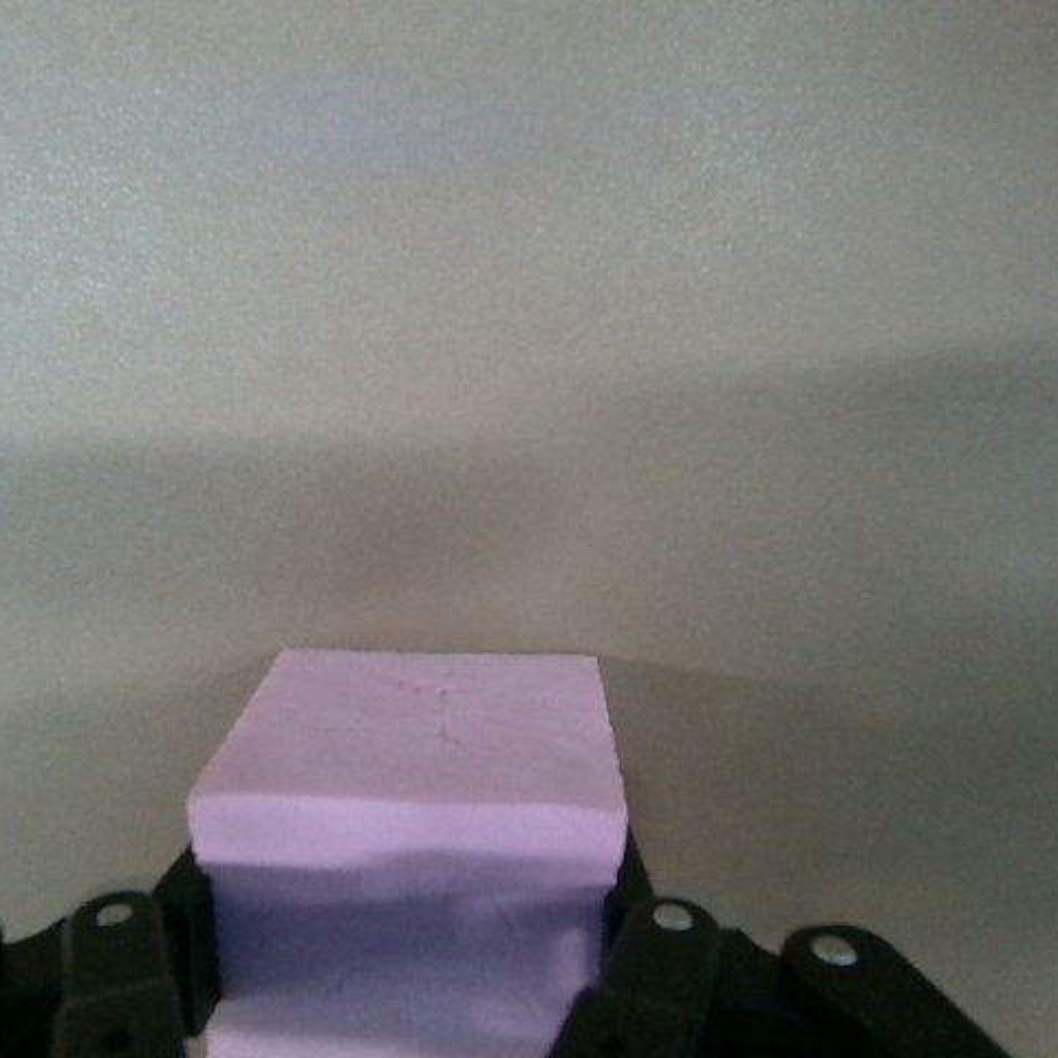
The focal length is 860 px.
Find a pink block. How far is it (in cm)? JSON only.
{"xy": [408, 816], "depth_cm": 11.9}
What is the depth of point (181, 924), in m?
0.120
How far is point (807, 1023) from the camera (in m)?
0.100
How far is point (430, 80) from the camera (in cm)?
14.8
